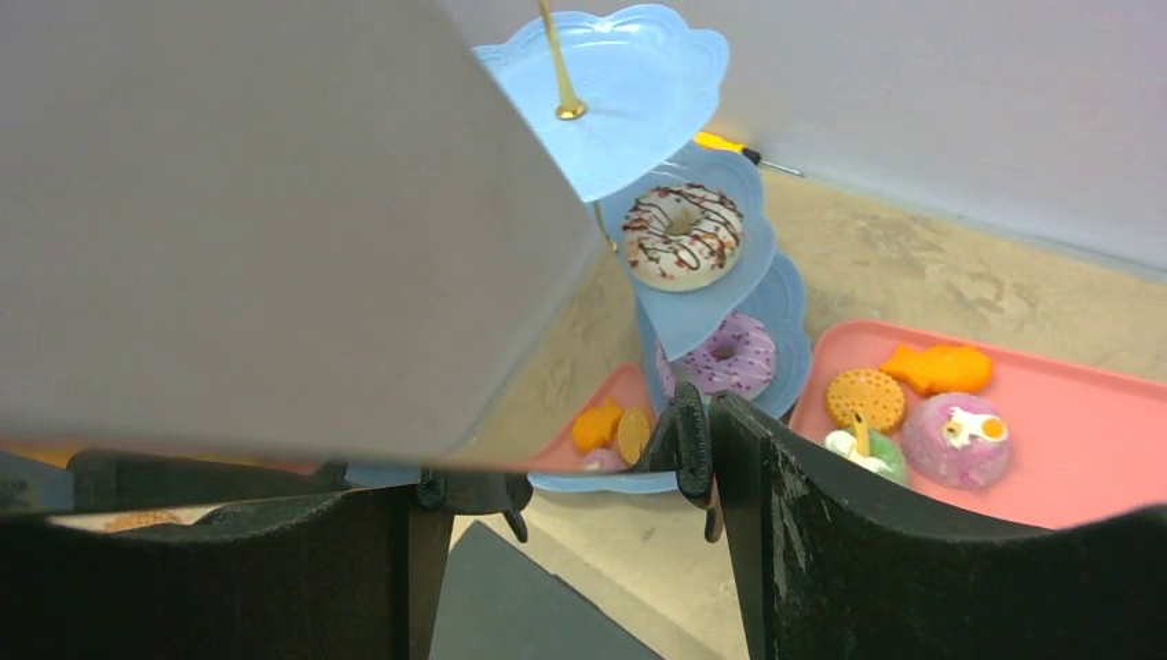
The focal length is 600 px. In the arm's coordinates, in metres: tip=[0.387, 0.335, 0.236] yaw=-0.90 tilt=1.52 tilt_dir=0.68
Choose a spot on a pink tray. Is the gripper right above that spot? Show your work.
Pink tray: at (1083, 413)
Where the gripper would land: (677, 605)
Error right in the picture: about 0.251 m
Error up in the picture: about 0.096 m
Picture right, in the arm's axes = (cos(yaw), sin(yaw)) = (cos(-0.90), sin(-0.90)) = (0.622, -0.783)
Picture up, in the arm's axes = (-sin(yaw), cos(yaw)) = (0.783, 0.622)
Move = error right * picture right + error up * picture up = 0.251 * (0.622, -0.783) + 0.096 * (0.783, 0.622) = (0.231, -0.137) m
New position = tip + move = (0.387, 0.335) + (0.231, -0.137) = (0.618, 0.198) m
Distance to move = sqrt(0.231^2 + (-0.137)^2) = 0.269 m
Lined up (within 0.02 m)? 0.269 >= 0.02, so no
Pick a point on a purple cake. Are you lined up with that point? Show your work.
Purple cake: at (958, 443)
Where the gripper would land: (677, 605)
Error right in the picture: about 0.163 m
Error up in the picture: about 0.069 m
Picture right, in the arm's axes = (cos(yaw), sin(yaw)) = (cos(-0.90), sin(-0.90)) = (0.622, -0.783)
Picture up, in the arm's axes = (-sin(yaw), cos(yaw)) = (0.783, 0.622)
Move = error right * picture right + error up * picture up = 0.163 * (0.622, -0.783) + 0.069 * (0.783, 0.622) = (0.155, -0.085) m
New position = tip + move = (0.387, 0.335) + (0.155, -0.085) = (0.542, 0.250) m
Distance to move = sqrt(0.155^2 + (-0.085)^2) = 0.177 m
Lined up (within 0.02 m)? 0.177 >= 0.02, so no
